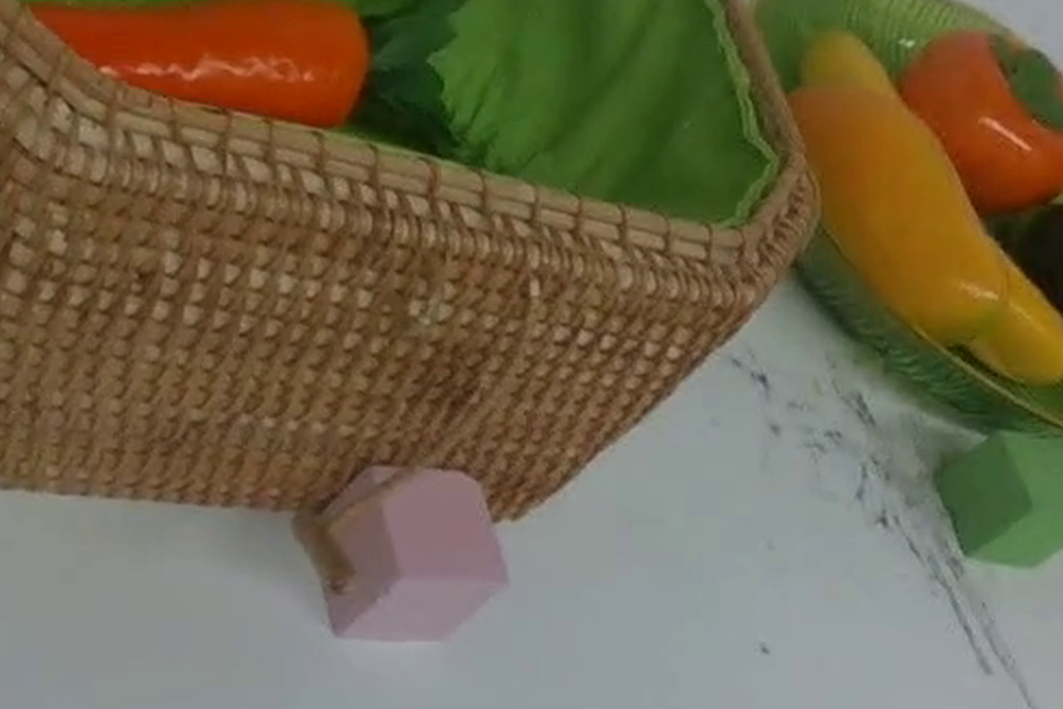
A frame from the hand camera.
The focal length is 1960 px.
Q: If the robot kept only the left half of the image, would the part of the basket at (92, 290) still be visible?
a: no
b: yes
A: b
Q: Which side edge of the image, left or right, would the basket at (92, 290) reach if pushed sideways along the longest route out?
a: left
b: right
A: b
